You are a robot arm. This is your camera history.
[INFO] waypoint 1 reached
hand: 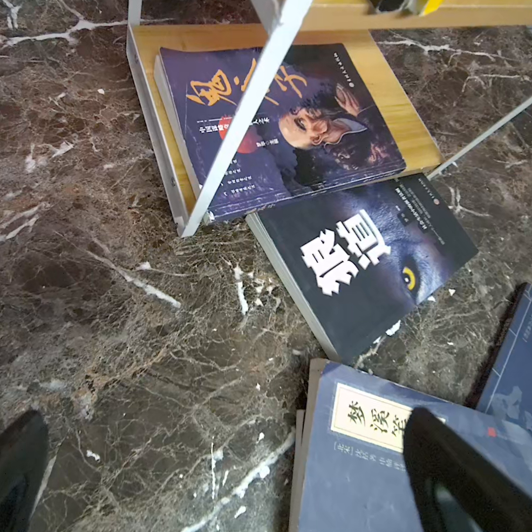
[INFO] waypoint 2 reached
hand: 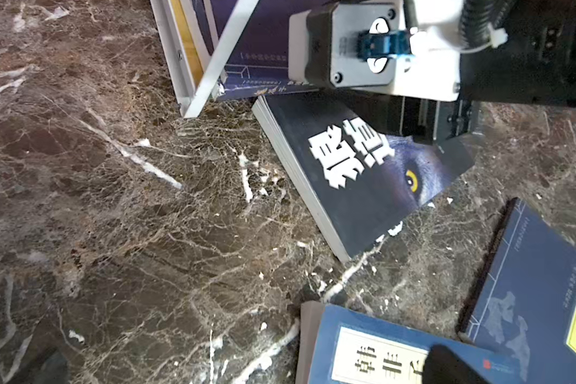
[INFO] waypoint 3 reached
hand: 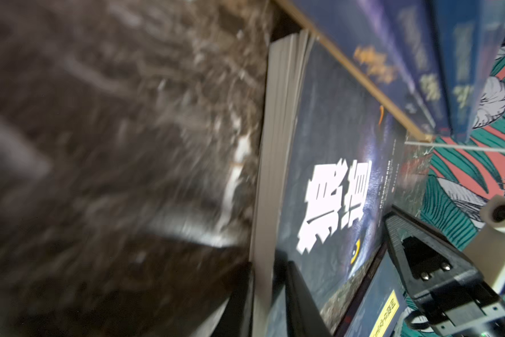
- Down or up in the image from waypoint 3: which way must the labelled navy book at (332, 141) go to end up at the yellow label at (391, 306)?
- Down
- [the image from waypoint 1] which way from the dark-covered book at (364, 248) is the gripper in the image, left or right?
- Left
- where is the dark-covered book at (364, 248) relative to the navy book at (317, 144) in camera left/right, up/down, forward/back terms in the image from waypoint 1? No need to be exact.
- 0.05 m to the right / 0.09 m down / 0.01 m forward
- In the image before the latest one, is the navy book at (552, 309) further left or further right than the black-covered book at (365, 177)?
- Right
